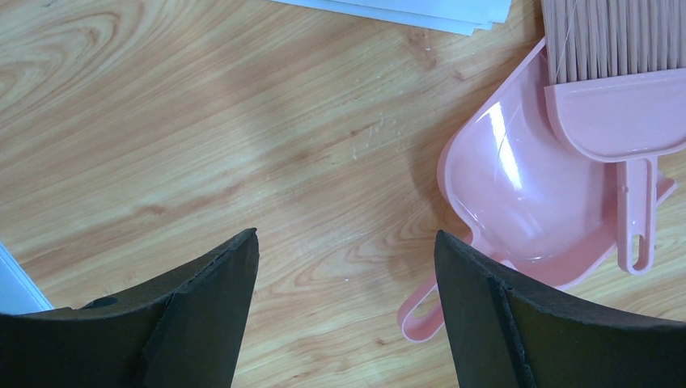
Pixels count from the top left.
The remaining forward travel before the fingers are even with the pink dustpan at pixel (530, 193) is 78 millimeters.
Distance from the fingertips to the handle at pixel (637, 171): 206 millimeters.
Relative to the jaws, the side-to-side position of the pink dustpan at pixel (530, 193) is 130 millimeters right.
